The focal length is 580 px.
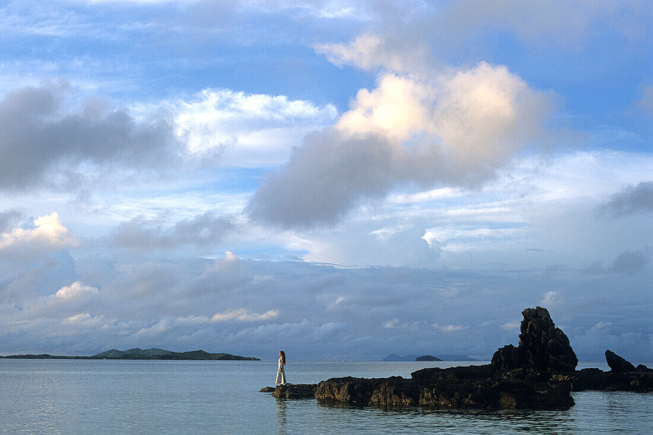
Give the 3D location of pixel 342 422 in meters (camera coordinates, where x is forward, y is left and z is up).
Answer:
(45.62, -1.28, -16.10)

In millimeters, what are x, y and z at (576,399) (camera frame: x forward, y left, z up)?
(74062, -31836, -23112)

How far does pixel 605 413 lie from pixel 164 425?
133 feet

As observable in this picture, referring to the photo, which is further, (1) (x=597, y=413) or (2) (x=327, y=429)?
(1) (x=597, y=413)

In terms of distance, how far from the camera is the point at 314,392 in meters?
69.9

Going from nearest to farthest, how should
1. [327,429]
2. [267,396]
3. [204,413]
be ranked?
[327,429]
[204,413]
[267,396]

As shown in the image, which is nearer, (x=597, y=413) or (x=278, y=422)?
(x=278, y=422)

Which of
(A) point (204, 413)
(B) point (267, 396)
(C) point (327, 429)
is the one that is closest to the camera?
(C) point (327, 429)

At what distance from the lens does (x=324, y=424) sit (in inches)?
1777

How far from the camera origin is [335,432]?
4044cm

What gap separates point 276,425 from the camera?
148 ft

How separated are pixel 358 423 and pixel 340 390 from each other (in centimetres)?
2001

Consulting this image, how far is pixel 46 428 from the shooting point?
43.3 metres

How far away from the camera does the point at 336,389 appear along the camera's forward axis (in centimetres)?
6544

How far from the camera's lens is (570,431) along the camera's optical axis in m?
42.0

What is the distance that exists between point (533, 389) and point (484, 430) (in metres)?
25.5

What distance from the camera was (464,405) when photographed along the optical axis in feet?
192

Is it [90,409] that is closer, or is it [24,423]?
[24,423]

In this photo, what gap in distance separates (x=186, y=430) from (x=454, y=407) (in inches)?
1093

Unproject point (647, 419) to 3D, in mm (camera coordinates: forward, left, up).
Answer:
(50500, -27836, -17510)

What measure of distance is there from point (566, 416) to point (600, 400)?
23.9 meters

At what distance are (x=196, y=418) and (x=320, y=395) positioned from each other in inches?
773

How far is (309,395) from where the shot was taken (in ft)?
229
